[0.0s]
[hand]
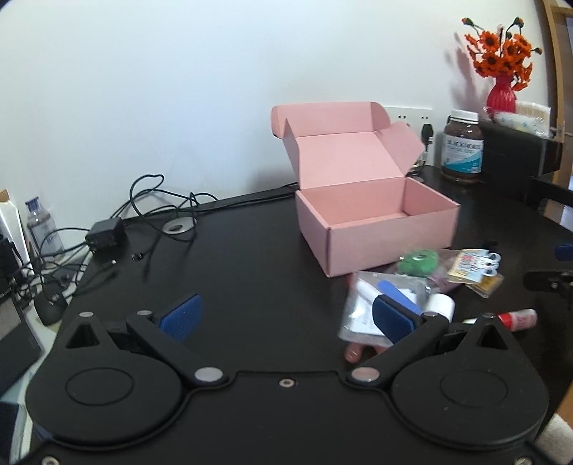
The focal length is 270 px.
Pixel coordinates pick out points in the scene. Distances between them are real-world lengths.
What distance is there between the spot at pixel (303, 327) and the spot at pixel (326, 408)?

About 17.4 centimeters.

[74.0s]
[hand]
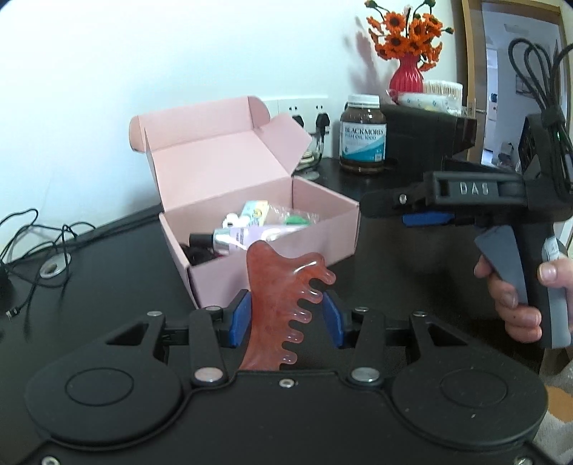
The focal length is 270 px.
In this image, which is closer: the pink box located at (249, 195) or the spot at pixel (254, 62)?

The pink box located at (249, 195).

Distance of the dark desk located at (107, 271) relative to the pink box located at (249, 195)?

The distance is about 20.0 centimeters.

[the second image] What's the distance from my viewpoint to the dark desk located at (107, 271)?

Close to 26.9 centimeters.

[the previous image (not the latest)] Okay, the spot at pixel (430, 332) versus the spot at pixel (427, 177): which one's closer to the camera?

It's the spot at pixel (430, 332).

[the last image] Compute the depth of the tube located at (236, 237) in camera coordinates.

The tube located at (236, 237) sits about 25.1 centimeters away.

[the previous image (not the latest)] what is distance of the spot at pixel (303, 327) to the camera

Its depth is about 21.8 centimeters.

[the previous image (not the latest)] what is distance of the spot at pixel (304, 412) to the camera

4.8 centimeters, roughly.

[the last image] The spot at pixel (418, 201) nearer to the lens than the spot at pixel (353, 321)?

No

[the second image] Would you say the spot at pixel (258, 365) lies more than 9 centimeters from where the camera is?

Yes

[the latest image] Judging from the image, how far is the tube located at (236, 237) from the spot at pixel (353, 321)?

16.9 centimeters

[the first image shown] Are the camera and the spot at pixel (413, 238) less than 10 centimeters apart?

No

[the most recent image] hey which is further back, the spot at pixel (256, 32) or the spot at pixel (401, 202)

the spot at pixel (256, 32)

